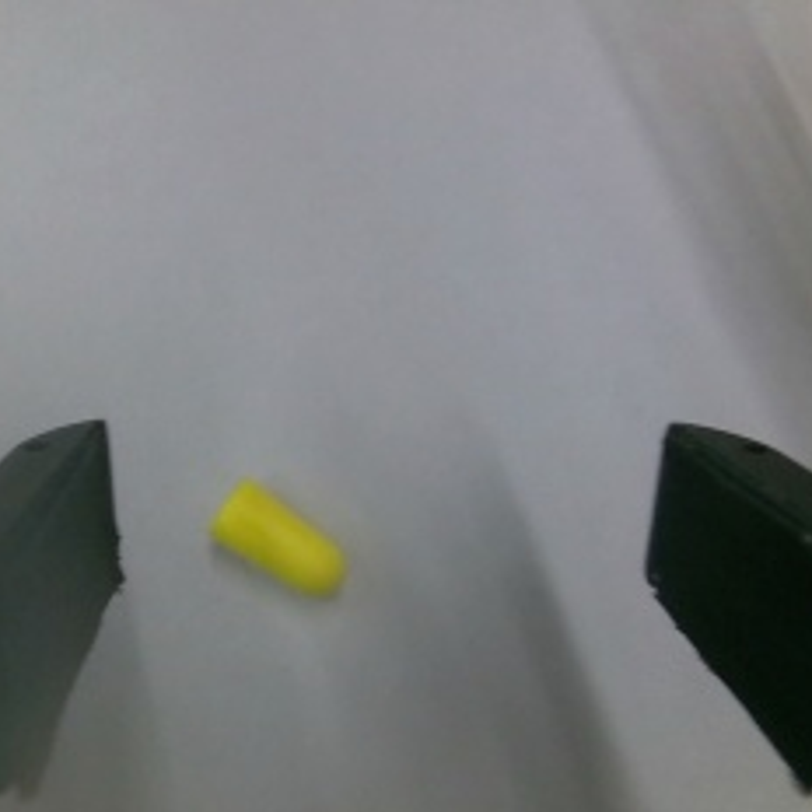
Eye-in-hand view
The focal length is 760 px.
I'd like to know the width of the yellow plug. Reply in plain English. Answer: Something like 0.012 m.
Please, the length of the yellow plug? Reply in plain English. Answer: 0.025 m end to end.
